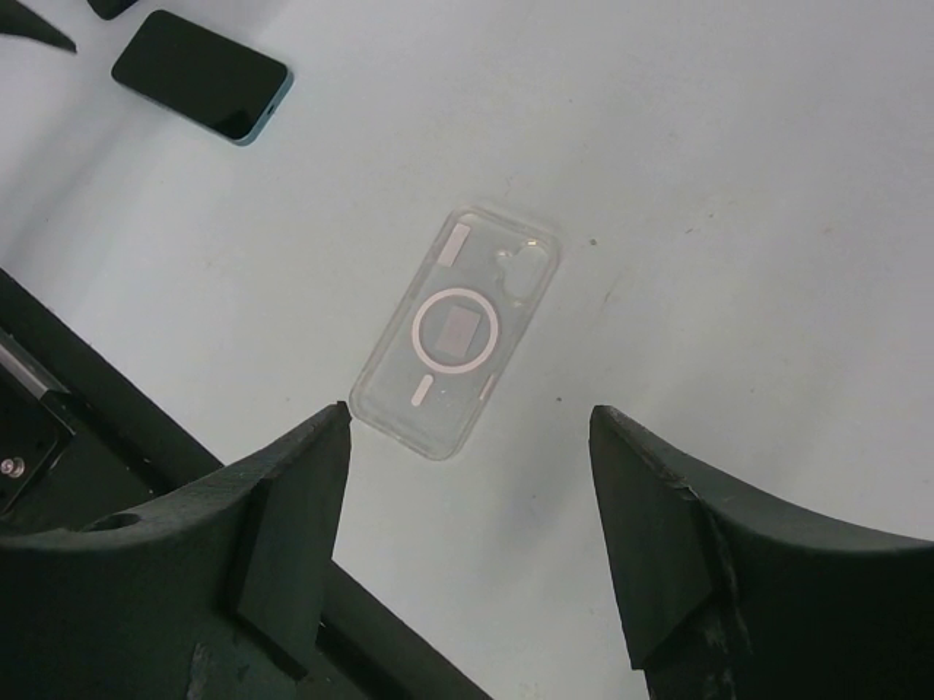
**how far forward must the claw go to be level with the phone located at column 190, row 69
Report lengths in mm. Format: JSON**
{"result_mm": 367}

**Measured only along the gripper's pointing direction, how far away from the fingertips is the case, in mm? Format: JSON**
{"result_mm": 122}

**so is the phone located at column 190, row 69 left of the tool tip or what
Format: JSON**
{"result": true}

